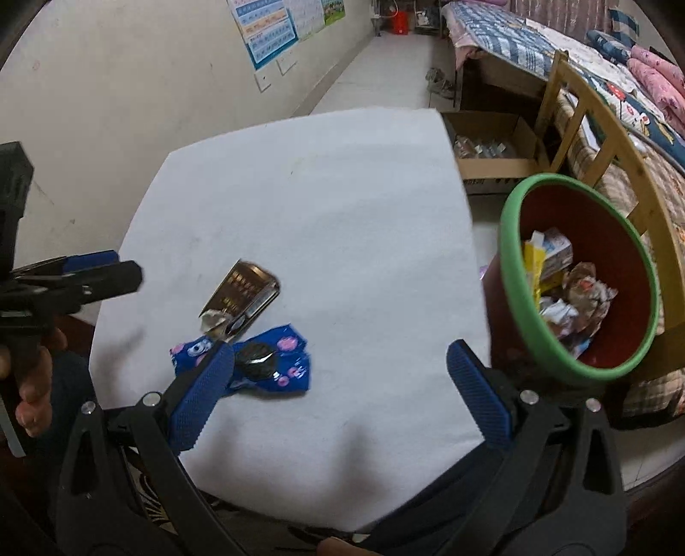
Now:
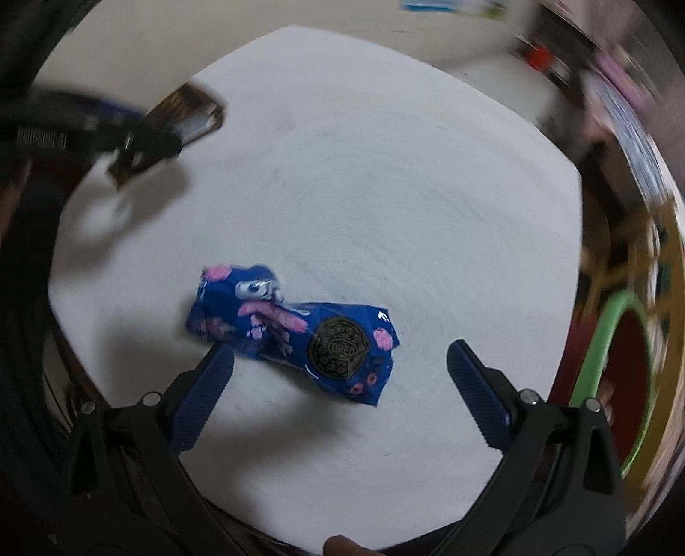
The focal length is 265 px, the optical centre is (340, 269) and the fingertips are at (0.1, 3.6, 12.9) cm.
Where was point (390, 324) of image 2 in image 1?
[293, 332]
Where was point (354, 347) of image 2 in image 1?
[263, 355]
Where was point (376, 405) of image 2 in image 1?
[308, 388]
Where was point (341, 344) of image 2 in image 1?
[255, 357]
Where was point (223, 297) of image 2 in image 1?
[184, 360]
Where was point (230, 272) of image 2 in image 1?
[184, 346]
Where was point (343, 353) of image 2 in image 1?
[257, 361]
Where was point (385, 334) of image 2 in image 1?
[289, 340]
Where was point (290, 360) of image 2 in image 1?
[235, 379]
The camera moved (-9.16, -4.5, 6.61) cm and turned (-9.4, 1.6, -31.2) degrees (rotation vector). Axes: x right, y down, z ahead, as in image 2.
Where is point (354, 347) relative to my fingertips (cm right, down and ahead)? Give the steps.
Same point in image 1: (263, 355)
Lens distortion: too large to triangulate
Depth ≈ 13.3 cm
Right of the camera ≈ 0.7 cm
Down from the camera ≈ 4.1 cm
From the fingertips = (right, down, depth) - fingertips = (0.7, 4.1, 13.3) - (0.1, 3.6, 12.9) = (0.6, 0.5, 0.4) cm
Is that point where the fingertips would close? yes
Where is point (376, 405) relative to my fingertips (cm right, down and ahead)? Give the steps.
Same point in image 1: (308, 388)
Lens distortion: too large to triangulate
Depth ≈ 13.8 cm
Right of the camera ≈ 2.0 cm
Down from the camera ≈ 7.9 cm
From the fingertips = (right, down, depth) - fingertips = (2.0, 7.9, 13.8) - (0.1, 3.6, 12.9) = (1.9, 4.3, 0.9) cm
Is that point where the fingertips would close? no
